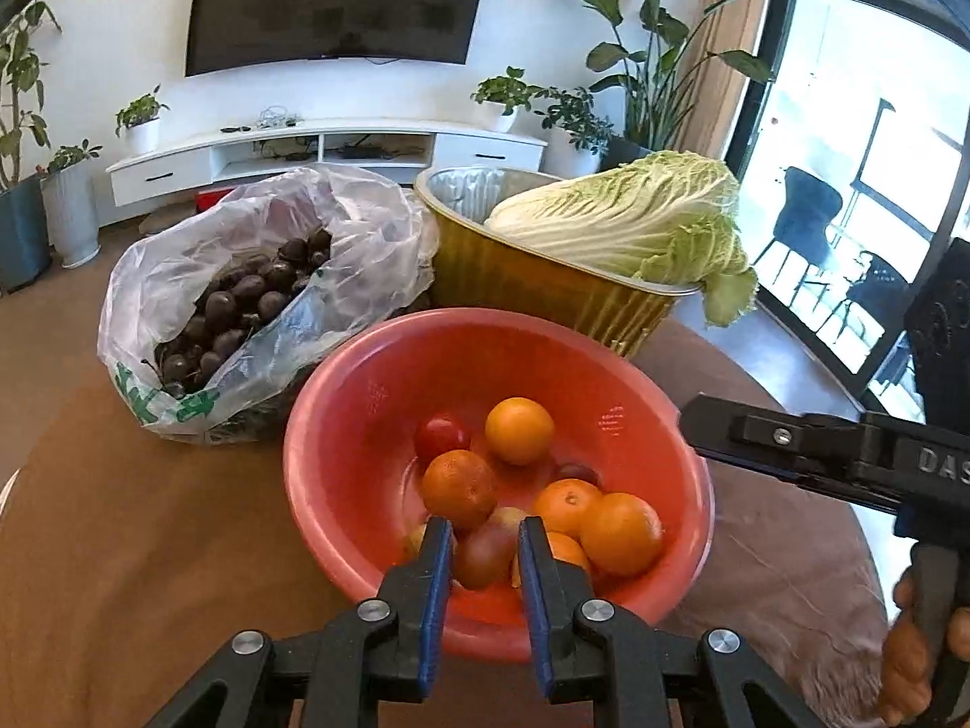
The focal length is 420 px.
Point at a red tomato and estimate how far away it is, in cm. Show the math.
Location: (441, 433)
Edges: (415, 446), (464, 426)
Apparent size = √((464 − 415)² + (446 − 426)²) = 53 px
True size ≈ 2.8 cm
Depth = focal length × true size / apparent size = 420 × 2.8 / 53 = 22.2 cm
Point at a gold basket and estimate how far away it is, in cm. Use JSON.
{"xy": [482, 269], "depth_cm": 25.6}
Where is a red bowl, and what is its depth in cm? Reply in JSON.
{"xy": [348, 451], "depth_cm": 18.4}
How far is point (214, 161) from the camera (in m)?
1.232
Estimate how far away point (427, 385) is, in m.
0.233
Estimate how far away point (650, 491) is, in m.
0.201
